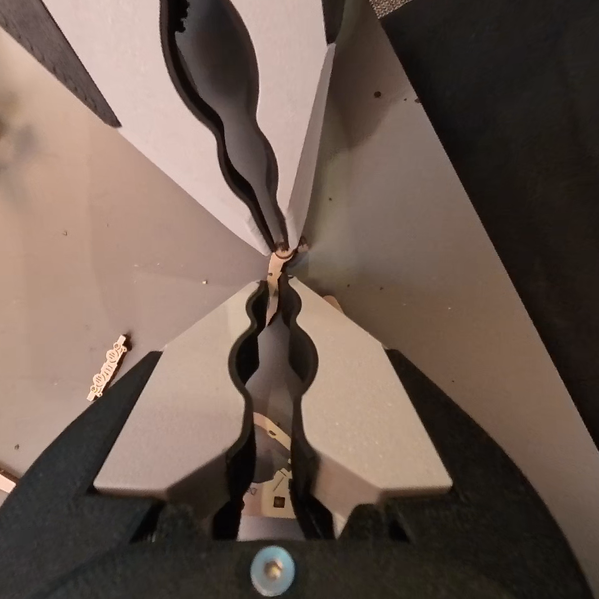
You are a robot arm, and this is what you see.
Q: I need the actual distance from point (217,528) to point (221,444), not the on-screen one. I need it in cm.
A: 10.3 cm
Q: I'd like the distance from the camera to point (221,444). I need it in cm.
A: 6.8 cm
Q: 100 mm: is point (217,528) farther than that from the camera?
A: Yes
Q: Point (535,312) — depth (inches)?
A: 5.9 in
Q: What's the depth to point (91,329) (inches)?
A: 6.2 in
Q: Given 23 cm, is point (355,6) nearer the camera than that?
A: Yes
